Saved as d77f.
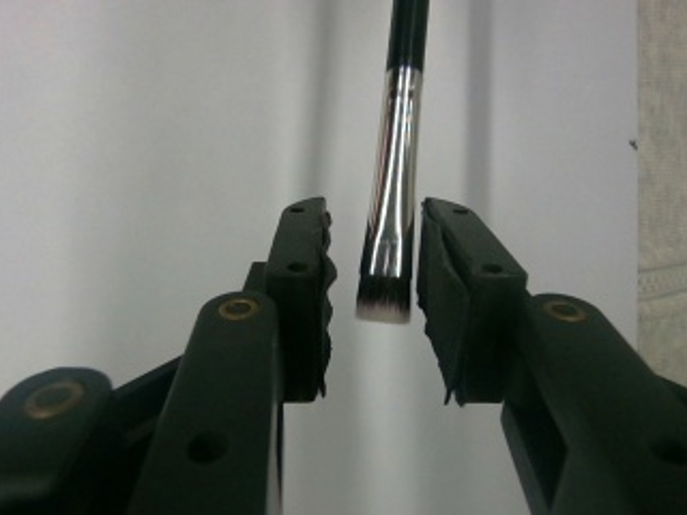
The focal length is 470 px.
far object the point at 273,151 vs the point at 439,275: the point at 273,151
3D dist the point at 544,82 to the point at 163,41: 136 millimetres
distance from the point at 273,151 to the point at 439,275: 91 millimetres
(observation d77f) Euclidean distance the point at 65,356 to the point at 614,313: 191 millimetres
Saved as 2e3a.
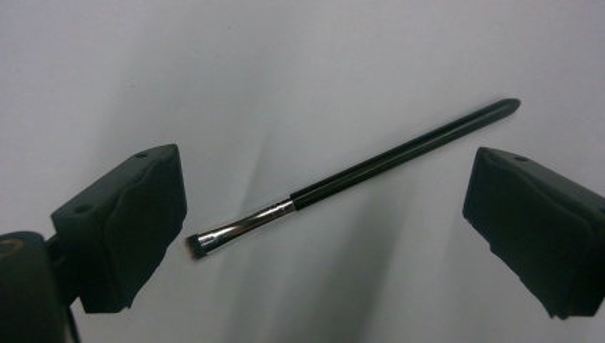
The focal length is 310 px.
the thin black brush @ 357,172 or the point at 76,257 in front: the point at 76,257
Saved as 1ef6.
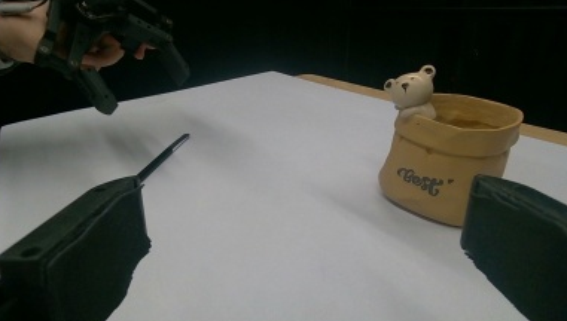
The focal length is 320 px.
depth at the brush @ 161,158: 348 millimetres
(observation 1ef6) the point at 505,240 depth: 77 millimetres
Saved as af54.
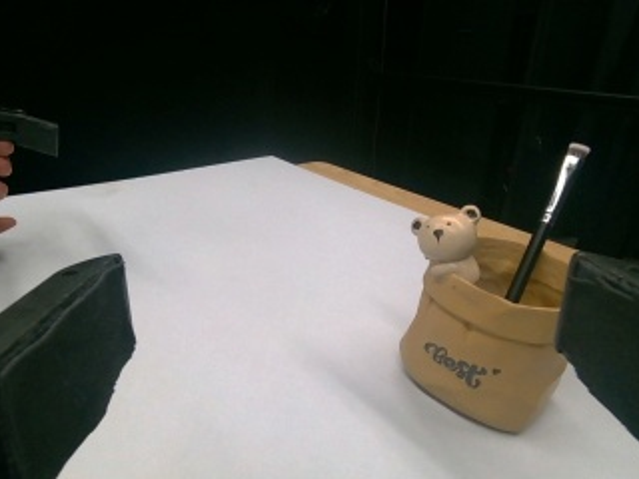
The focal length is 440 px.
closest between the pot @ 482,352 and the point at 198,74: the pot @ 482,352
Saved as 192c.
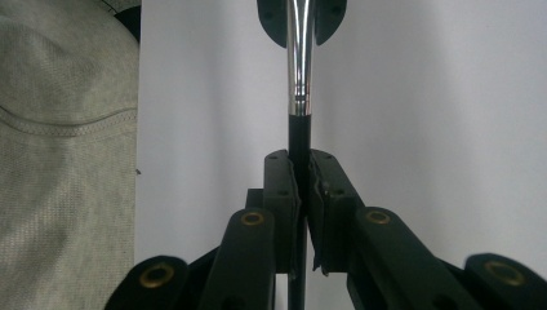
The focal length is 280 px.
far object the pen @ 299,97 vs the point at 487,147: the point at 487,147
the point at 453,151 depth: 164 millimetres
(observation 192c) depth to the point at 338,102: 171 millimetres
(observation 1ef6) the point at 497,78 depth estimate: 1780 millimetres
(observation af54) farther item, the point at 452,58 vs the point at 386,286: the point at 452,58
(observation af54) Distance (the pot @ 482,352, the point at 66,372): 187 millimetres
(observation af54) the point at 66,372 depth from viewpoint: 65 millimetres
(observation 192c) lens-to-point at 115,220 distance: 175 millimetres
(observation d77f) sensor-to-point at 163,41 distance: 165 millimetres
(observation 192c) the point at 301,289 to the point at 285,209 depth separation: 26 millimetres
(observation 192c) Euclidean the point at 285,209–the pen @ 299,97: 33 millimetres
